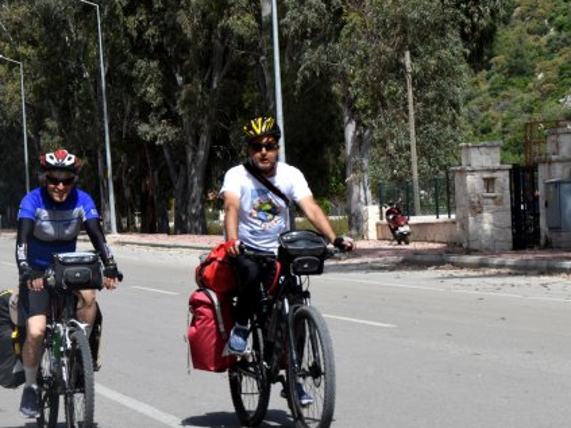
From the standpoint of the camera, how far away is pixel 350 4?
3865cm

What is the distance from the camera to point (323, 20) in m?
39.4

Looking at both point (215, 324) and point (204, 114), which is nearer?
point (215, 324)

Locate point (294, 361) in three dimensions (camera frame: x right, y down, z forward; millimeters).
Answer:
(54, 845, 8255)

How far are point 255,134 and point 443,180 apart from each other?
3146cm

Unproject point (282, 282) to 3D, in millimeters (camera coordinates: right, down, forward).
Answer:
(-16, 399, 8344)

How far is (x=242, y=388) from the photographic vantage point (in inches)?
350

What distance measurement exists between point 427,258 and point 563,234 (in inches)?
110

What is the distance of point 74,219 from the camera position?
881 centimetres

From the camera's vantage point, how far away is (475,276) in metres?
24.8

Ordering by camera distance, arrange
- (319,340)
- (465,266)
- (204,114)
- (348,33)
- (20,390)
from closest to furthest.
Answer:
(319,340) < (20,390) < (465,266) < (348,33) < (204,114)

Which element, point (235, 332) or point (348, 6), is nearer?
point (235, 332)

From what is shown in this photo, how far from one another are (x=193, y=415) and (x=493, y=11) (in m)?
31.7

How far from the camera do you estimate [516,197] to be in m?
30.2

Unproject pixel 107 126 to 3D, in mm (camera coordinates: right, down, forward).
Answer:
(-6898, -3395, 55851)

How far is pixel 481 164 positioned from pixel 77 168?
72.7 feet

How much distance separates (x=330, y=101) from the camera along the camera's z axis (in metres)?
48.4

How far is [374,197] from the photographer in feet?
152

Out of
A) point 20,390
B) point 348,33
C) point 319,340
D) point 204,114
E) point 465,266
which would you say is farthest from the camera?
point 204,114

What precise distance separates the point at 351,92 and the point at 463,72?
3277mm

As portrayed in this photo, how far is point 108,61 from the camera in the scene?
2295 inches

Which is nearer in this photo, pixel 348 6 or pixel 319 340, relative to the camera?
pixel 319 340

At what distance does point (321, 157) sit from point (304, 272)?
4521 cm
